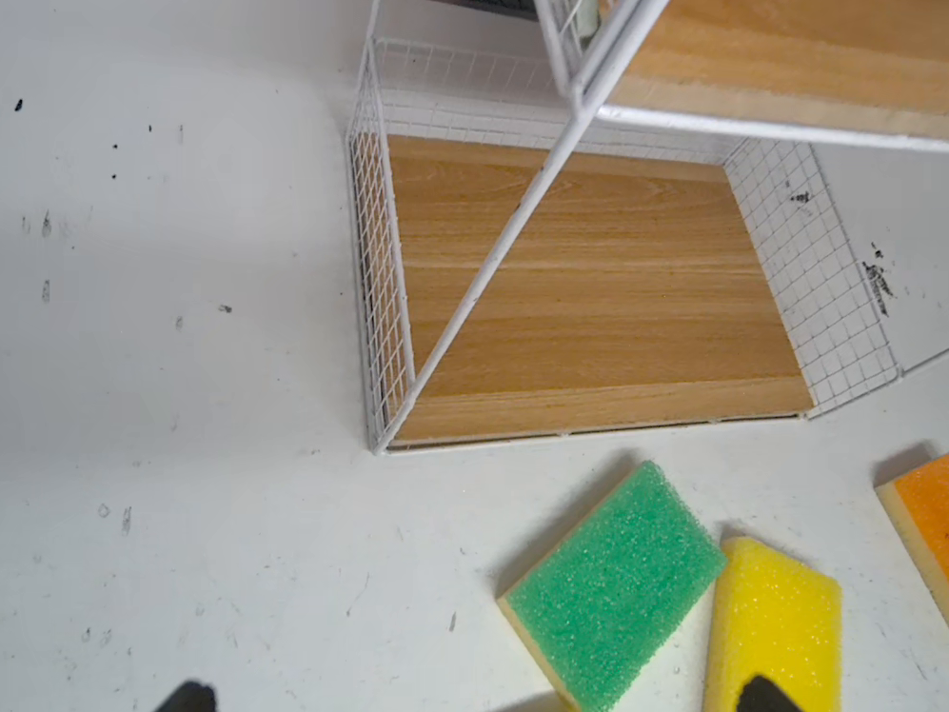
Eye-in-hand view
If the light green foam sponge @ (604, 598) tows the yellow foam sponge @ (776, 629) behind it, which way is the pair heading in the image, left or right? Left.
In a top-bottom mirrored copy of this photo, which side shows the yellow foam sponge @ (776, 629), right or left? Right.
